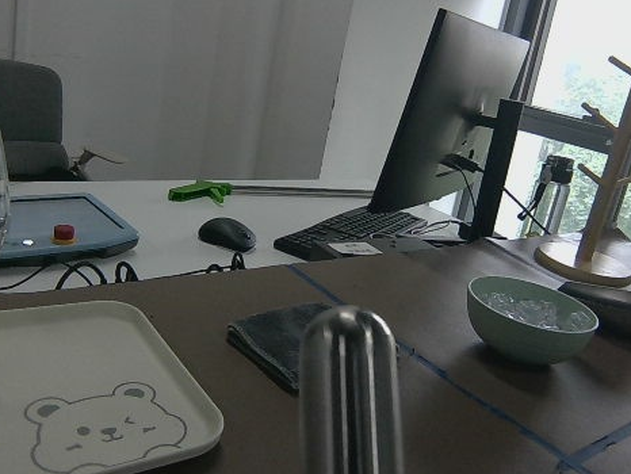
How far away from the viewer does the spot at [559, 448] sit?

The spot at [559, 448] sits about 52.7 centimetres away.

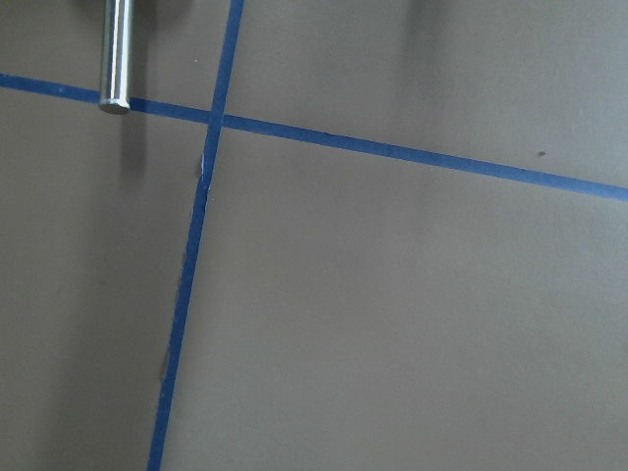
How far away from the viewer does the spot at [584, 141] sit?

The spot at [584, 141] sits about 36.7 centimetres away.

